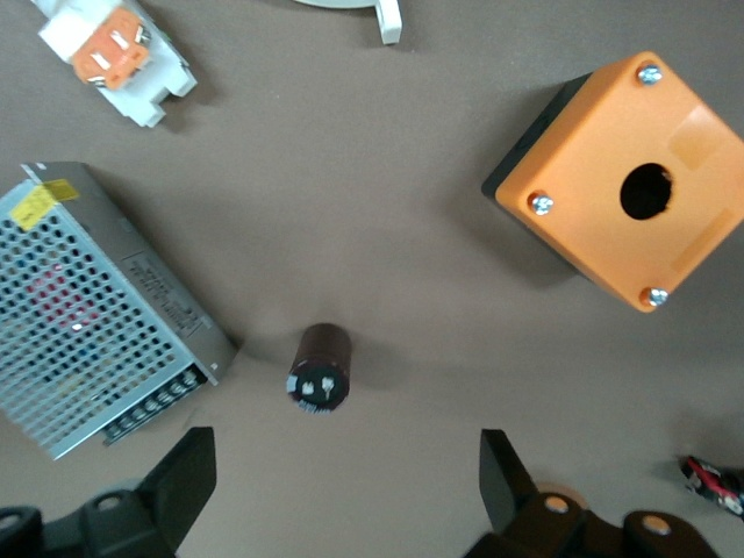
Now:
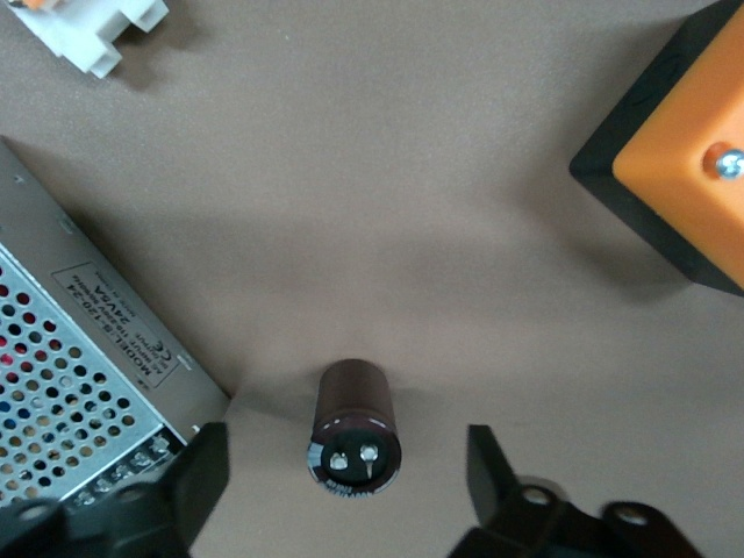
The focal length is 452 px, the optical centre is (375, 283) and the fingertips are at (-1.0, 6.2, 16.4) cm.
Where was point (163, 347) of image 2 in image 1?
[191, 310]
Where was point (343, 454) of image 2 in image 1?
[310, 383]
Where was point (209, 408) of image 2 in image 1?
[223, 354]
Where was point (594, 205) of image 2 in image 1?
[501, 216]
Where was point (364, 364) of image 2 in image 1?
[333, 327]
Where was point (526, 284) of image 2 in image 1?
[452, 271]
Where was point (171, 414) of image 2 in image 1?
[197, 355]
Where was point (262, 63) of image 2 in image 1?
[260, 113]
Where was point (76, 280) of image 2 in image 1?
[135, 264]
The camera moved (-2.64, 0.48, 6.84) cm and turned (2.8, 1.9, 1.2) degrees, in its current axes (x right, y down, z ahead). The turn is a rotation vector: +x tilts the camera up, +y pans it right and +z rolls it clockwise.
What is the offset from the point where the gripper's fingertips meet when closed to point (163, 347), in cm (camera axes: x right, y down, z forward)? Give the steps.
In image 1: (191, 310)
Lens distortion: small, but the point shifts too little to triangulate reliably
Depth ≈ 16.5 cm
Right of the camera = (x - centre x) * depth / focal length = (163 - 375) * 16.5 / 452 = -7.7 cm
Down from the camera = (y - centre y) * depth / focal length = (347 - 283) * 16.5 / 452 = 2.3 cm
Offset = (right, down, depth) - fingertips = (-7.7, 2.3, 16.5) - (-1.0, 6.2, 16.4) = (-6.7, -3.9, 0.1) cm
Would closing now pinch that exact spot? no
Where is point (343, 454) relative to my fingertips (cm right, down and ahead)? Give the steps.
In image 1: (310, 383)
Lens distortion: small
Without the rotation = (310, 383) rotated by (-2.8, -1.9, -1.2) degrees = (296, 409)
Parallax in x = 296 - 343 = -47 px
Pixels from centre = 296 - 375 = -79 px
Depth = (focal length * move right - pixels from centre * move ahead) / parallax = (452 * (-2.64) - (-79) * 6.84) / (-47) = (-1193.28 - (-540.36)) / (-47) = -652.92 / (-47) = 13.9 cm
Right of the camera = (x - centre x) * depth / focal length = (343 - 375) * 13.9 / 452 = -1.0 cm
Down from the camera = (y - centre y) * depth / focal length = (454 - 283) * 13.9 / 452 = 5.3 cm
Offset = (right, down, depth) - fingertips = (-1.0, 5.3, 13.9) - (-1.0, 6.2, 16.4) = (0.0, -0.9, -2.5) cm
Would closing now pinch that exact spot? maybe
